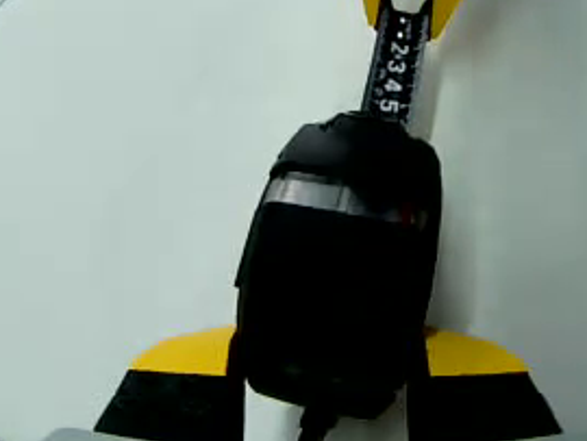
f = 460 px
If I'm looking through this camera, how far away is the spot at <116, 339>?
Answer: 18.3 centimetres.
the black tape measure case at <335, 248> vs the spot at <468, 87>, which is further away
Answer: The spot at <468, 87> is the farther one.
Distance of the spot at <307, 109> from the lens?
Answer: The camera is 21.7 centimetres from the spot at <307, 109>.
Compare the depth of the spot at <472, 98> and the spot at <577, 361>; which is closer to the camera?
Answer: Should be the spot at <577, 361>.
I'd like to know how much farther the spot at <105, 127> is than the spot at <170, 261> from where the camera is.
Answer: 3.5 centimetres behind.
